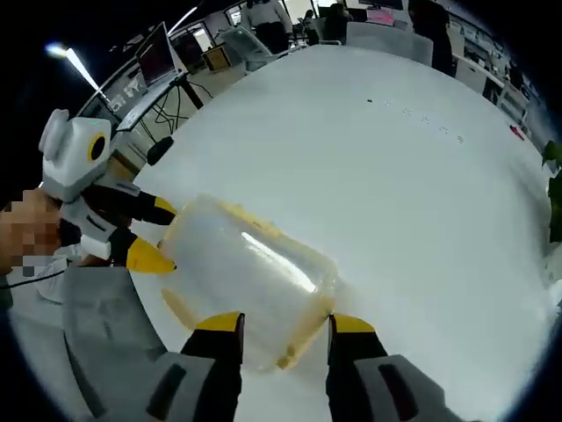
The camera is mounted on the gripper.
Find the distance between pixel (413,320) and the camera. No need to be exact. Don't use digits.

Six inches.

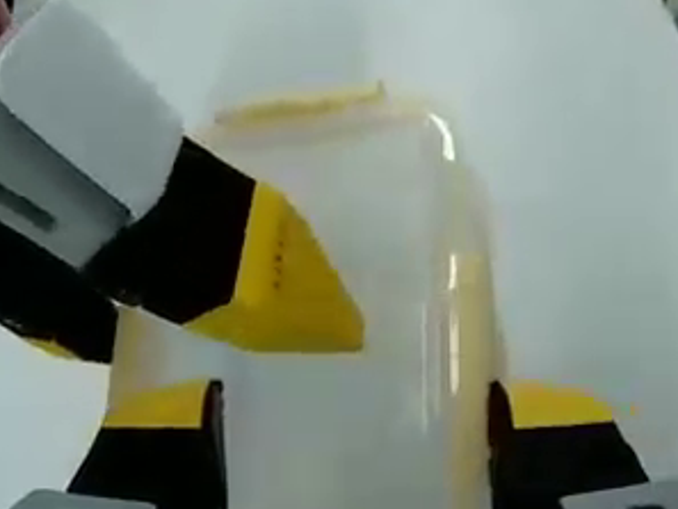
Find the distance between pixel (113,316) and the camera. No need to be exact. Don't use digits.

Six inches.

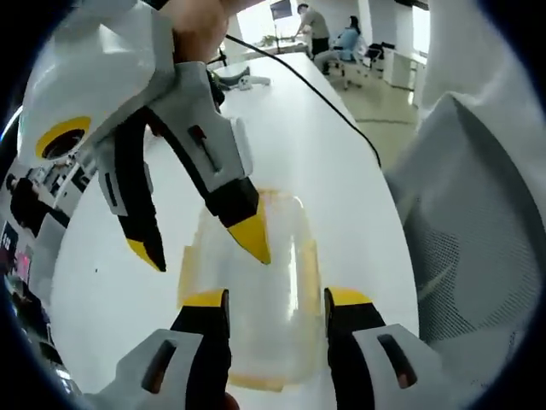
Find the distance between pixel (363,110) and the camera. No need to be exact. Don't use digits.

Seventy-one inches.

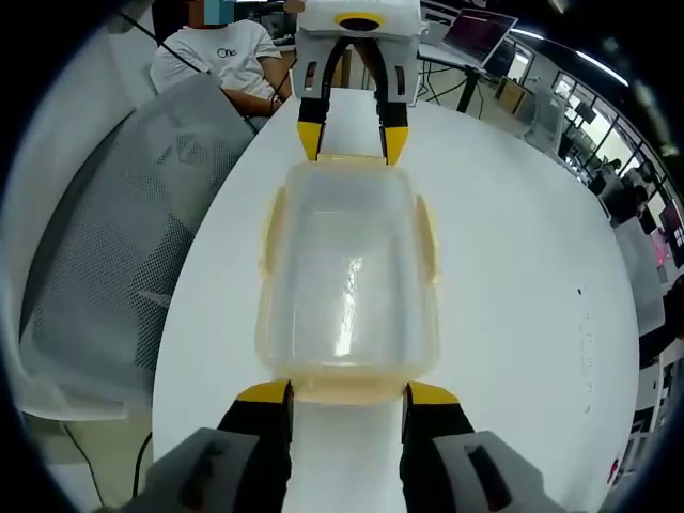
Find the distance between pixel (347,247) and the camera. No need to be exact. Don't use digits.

Eight inches.

